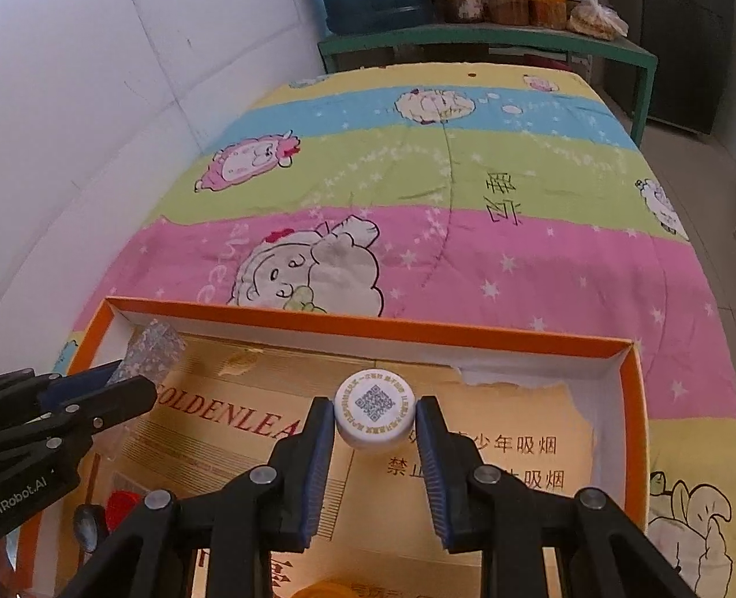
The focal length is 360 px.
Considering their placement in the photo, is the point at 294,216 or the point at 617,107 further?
the point at 617,107

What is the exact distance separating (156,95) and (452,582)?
0.498m

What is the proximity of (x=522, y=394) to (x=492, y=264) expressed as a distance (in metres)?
0.080

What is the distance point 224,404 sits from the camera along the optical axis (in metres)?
0.165

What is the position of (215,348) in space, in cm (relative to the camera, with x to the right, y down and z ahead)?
(-8.7, 2.8, 18.7)

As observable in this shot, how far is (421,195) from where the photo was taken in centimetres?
24.0

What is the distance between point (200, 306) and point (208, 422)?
0.059 metres

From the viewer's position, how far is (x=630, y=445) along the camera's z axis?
3.82 inches

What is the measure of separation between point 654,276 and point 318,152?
291 mm

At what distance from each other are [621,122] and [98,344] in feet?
6.429

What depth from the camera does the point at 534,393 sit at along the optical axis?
138mm

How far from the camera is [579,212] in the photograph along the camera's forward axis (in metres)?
0.206

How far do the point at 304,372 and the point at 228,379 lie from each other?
0.143 feet

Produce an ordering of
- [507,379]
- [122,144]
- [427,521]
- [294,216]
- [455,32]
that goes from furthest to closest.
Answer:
[455,32] > [122,144] > [294,216] > [507,379] > [427,521]

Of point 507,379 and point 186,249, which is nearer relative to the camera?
point 507,379

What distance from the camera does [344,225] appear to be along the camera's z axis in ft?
0.761

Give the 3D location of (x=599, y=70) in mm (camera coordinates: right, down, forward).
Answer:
(1332, -1362, 1415)

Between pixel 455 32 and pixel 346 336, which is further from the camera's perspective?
pixel 455 32

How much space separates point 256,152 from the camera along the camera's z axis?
344 millimetres

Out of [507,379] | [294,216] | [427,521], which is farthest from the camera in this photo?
[294,216]

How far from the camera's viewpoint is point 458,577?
0.324 ft

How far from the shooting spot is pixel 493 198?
22.7 cm

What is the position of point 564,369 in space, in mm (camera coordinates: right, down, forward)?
(84, 29, 132)
